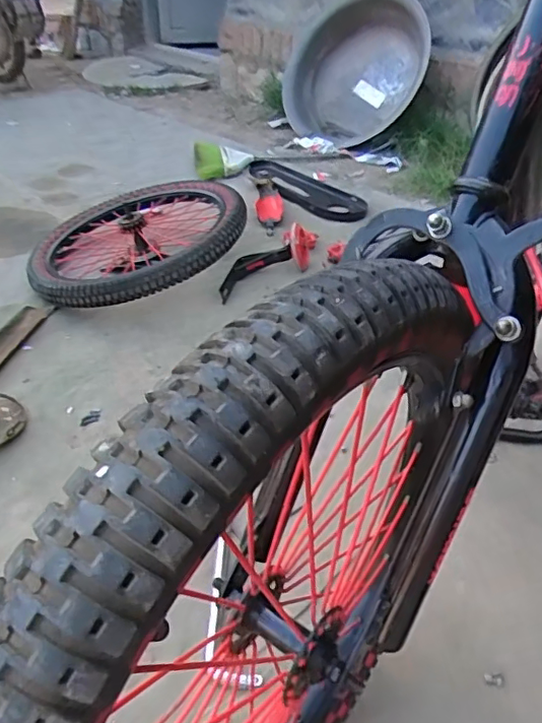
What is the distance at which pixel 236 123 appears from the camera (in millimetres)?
2454

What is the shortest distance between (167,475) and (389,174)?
1.81m

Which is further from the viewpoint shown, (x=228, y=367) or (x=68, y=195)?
(x=68, y=195)

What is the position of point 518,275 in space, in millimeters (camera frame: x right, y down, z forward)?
(136, -47, 312)

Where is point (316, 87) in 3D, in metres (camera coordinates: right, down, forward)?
(0.176, -1.067, 2.207)

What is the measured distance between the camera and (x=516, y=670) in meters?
0.61

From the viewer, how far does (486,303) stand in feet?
1.02

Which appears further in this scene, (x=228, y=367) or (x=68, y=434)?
(x=68, y=434)

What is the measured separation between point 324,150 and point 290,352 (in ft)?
6.74

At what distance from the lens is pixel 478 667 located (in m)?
0.61

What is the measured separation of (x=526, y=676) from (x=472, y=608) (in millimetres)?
83

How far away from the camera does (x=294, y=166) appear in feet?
6.35

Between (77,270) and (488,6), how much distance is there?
155.1 cm

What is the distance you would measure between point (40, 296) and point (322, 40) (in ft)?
5.21

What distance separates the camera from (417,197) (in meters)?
1.79

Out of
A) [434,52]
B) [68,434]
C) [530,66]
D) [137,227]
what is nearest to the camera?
[530,66]

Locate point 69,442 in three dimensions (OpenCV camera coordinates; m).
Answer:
(-0.311, 0.125, 0.875)

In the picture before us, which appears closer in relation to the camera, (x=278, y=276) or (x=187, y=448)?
(x=187, y=448)

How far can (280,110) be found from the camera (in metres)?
2.54

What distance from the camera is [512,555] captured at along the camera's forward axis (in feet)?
2.30

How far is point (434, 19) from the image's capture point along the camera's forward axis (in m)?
1.83

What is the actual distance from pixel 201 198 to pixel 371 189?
24.82 inches

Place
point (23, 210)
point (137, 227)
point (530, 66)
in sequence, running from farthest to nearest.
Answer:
point (23, 210) → point (137, 227) → point (530, 66)
